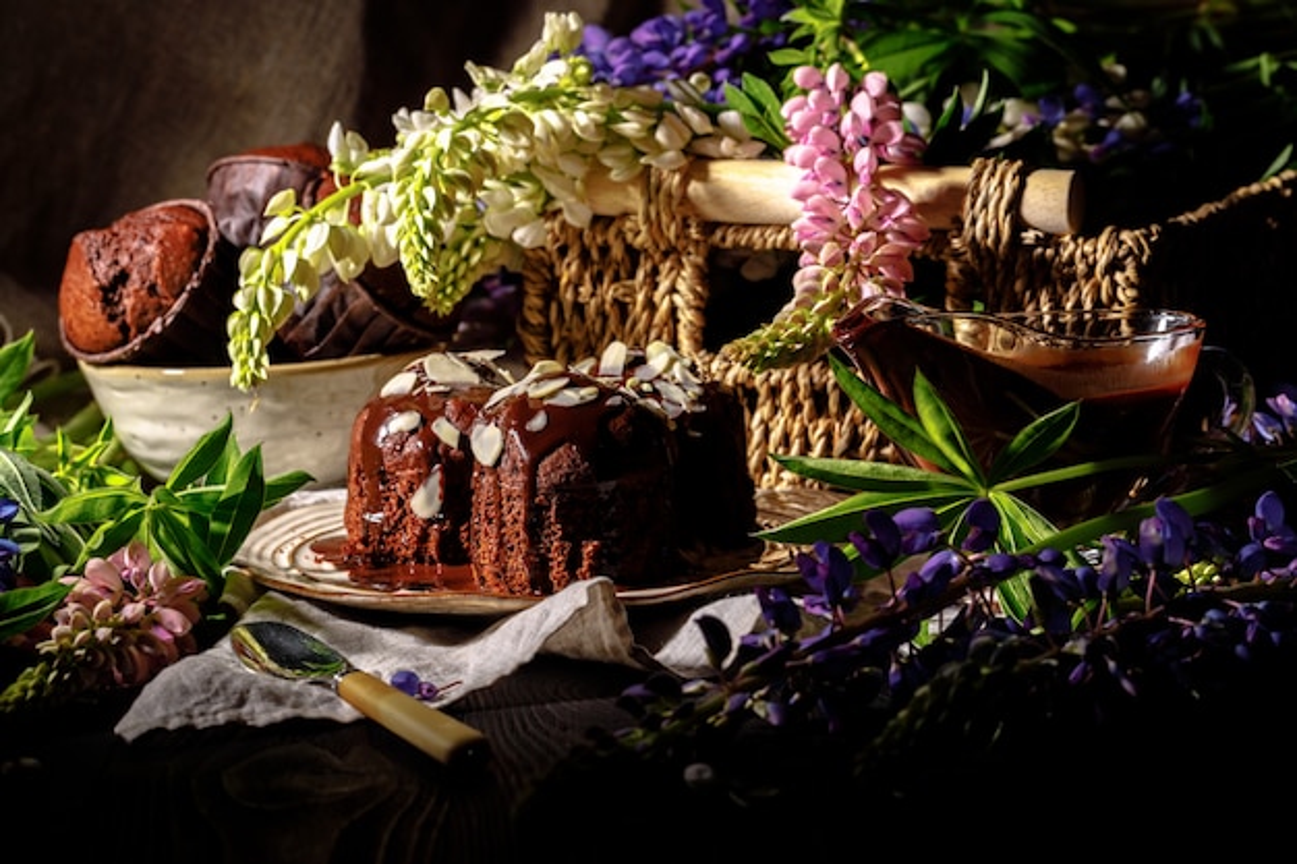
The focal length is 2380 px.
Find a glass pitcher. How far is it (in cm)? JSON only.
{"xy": [1036, 380], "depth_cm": 84.9}
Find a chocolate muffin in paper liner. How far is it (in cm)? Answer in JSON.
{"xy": [361, 320], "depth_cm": 105.4}
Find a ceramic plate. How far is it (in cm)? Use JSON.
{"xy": [326, 581], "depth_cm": 87.3}
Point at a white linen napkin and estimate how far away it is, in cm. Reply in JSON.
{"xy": [415, 653], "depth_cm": 82.4}
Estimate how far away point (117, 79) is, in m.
1.307
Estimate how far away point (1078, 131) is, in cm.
111.4
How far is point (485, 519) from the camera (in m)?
0.870
